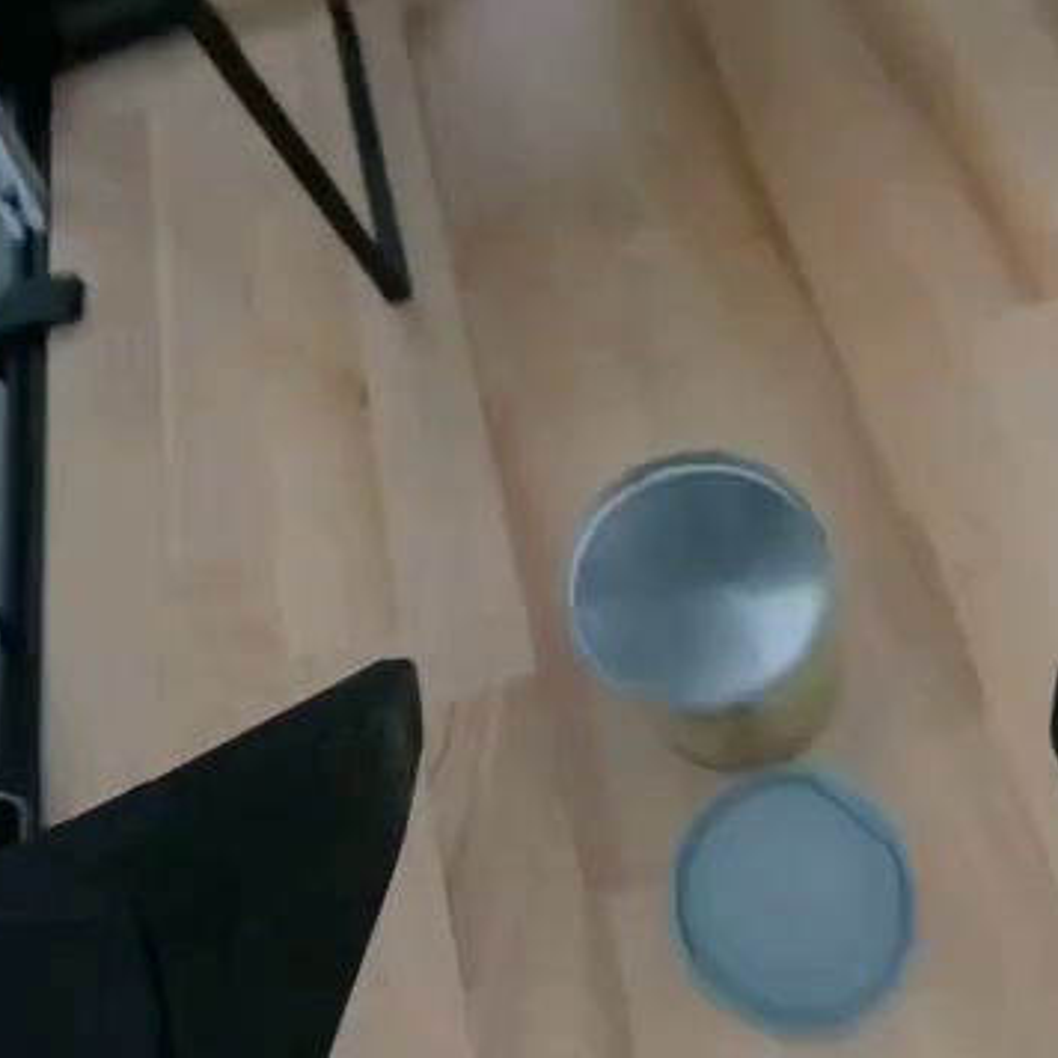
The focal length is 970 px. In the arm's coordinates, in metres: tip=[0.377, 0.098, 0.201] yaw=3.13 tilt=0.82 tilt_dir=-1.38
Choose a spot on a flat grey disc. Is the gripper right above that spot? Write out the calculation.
Flat grey disc: at (794, 875)
Where the gripper would land: (829, 855)
Offset right in the image ~ -0.009 m
Offset up in the image ~ -0.005 m
Image right, in the arm's axes = (cos(yaw), sin(yaw)) = (cos(3.13), sin(3.13)) = (-1.000, 0.012)
Image up, in the arm's axes = (-sin(yaw), cos(yaw)) = (-0.012, -1.000)
Move = offset right * image right + offset up * image up = -0.009 * (-1.000, 0.012) + (-0.005) * (-0.012, -1.000) = (0.009, 0.005) m
Target = tip + move = (0.377, 0.098) + (0.009, 0.005) = (0.386, 0.103) m
Length of the move = sqrt(0.009**2 + 0.005**2) = 0.010 m
Lined up (within 0.02 m)? 0.010 < 0.02, so yes
